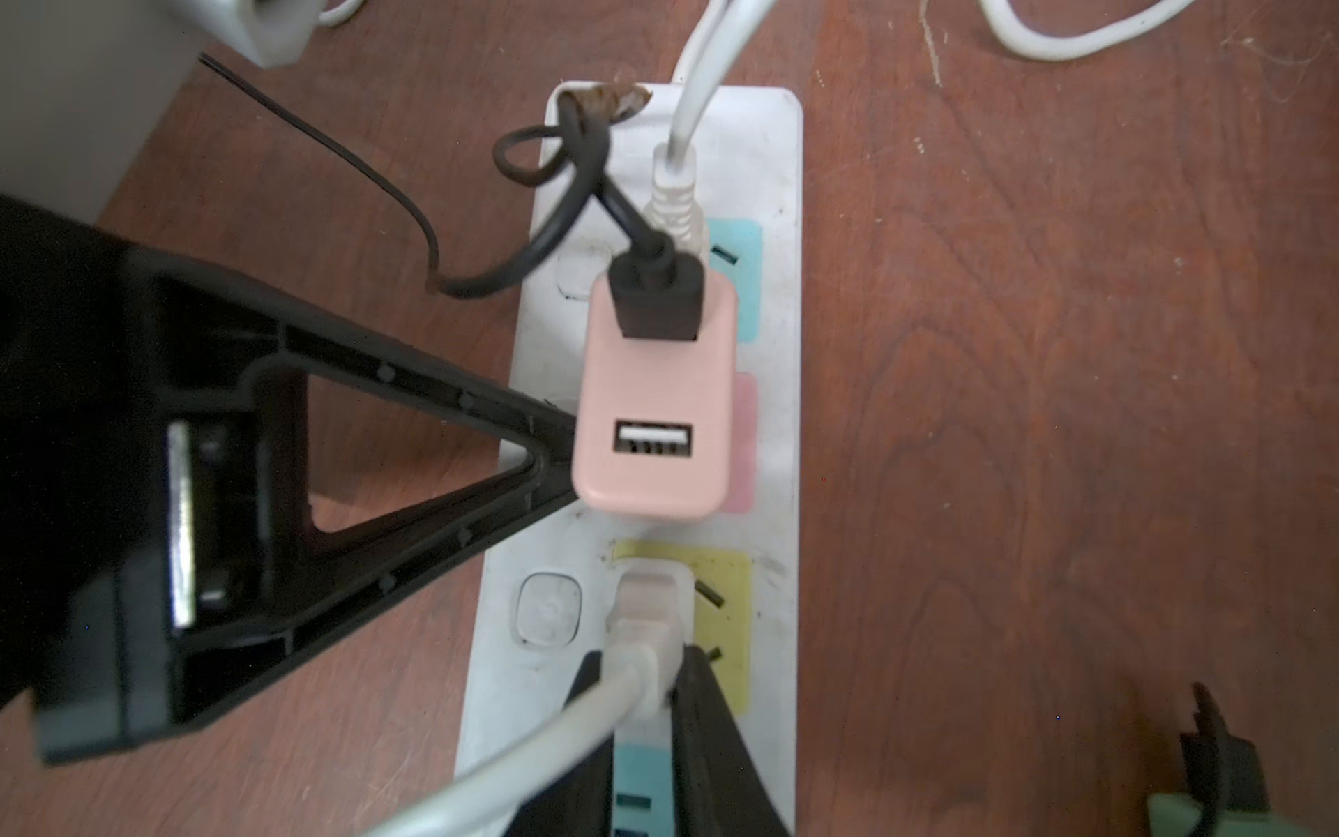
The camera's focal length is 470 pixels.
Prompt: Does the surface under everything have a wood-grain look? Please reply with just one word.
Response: Yes

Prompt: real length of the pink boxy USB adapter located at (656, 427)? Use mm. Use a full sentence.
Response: In real life, the pink boxy USB adapter located at (656, 427) is about 35 mm long.

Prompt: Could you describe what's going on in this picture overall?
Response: A white power strip with colored outlet areas lies on a reddish-brown wood-grain surface, with a pink USB charger and white plugs connected to it. A black cable is plugged into the charger, and more white cables run around the scene. Black gripper parts reach in from the left and the bottom.

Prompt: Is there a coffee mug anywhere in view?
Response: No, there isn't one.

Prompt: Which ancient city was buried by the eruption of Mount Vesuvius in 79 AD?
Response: The Roman city of Pompeii was buried by that eruption.

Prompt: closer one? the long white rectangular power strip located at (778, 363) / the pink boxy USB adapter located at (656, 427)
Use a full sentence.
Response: Depth-wise, of the long white rectangular power strip located at (778, 363) and the pink boxy USB adapter located at (656, 427), the nearer is the pink boxy USB adapter.

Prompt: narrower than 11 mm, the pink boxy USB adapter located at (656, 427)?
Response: no

